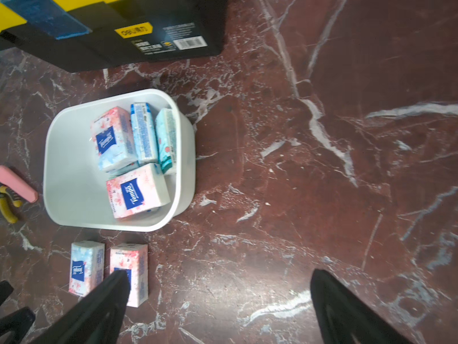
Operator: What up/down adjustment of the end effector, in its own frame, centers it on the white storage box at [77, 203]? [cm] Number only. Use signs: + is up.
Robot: -11
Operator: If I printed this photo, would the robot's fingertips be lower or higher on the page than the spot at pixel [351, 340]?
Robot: higher
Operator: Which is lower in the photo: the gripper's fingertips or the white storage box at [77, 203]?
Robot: the gripper's fingertips
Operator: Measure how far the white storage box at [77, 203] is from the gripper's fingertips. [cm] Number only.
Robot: 33
